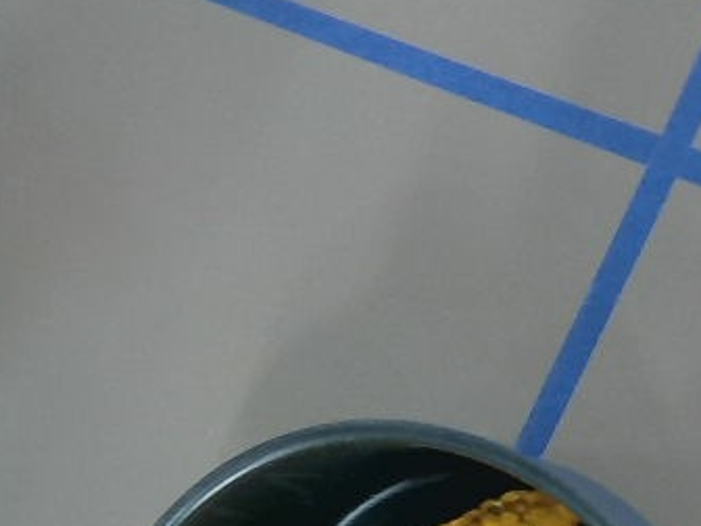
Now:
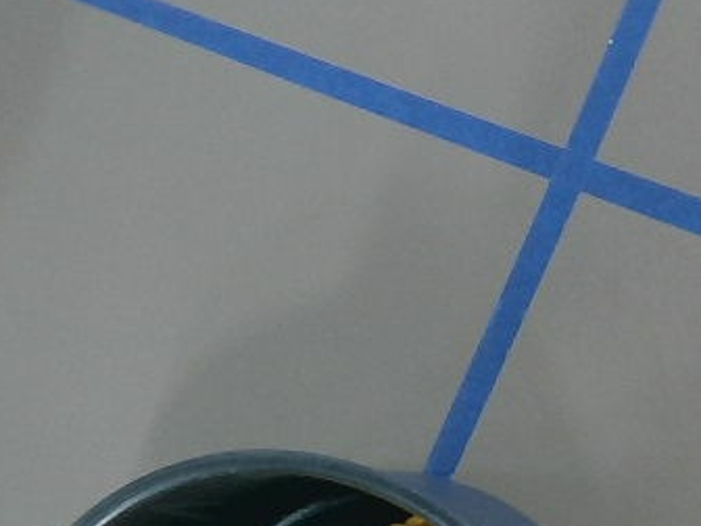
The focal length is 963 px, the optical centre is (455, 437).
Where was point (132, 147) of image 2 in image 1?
[228, 131]
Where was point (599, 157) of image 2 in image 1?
[696, 144]
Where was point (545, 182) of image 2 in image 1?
[642, 168]
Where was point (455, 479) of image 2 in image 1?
[546, 459]
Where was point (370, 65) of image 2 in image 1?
[466, 53]
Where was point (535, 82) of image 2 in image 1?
[632, 70]
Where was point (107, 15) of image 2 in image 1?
[205, 3]
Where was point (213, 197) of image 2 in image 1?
[308, 180]
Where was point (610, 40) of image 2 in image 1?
out of view
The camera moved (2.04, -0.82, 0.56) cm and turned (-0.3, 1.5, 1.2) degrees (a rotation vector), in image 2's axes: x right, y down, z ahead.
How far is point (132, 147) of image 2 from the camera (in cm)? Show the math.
Same point in image 1: (228, 131)
Lens distortion: small
Corrected for the turn = (228, 131) rotated by (0.3, -1.5, -1.2) degrees = (194, 129)
Shift in x = 194 - 132 = 62 px
Pixels from centre = 194 - 455 = -261 px
Depth = (focal length * move right - pixels from centre * move ahead) / shift = (963 * 2.04 - (-261) * 0.56) / 62 = (1964.52 - (-146.16)) / 62 = 2110.68 / 62 = 34.0 cm
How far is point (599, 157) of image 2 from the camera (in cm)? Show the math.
Same point in image 1: (696, 144)
Lens distortion: small
Corrected for the turn = (696, 144) rotated by (0.3, -1.5, -1.2) degrees = (664, 136)
Shift in x = 664 - 599 = 65 px
Pixels from centre = 664 - 455 = 209 px
Depth = (focal length * move right - pixels from centre * move ahead) / shift = (963 * 2.04 - 209 * 0.56) / 65 = (1964.52 - 117.04) / 65 = 1847.48 / 65 = 28.4 cm
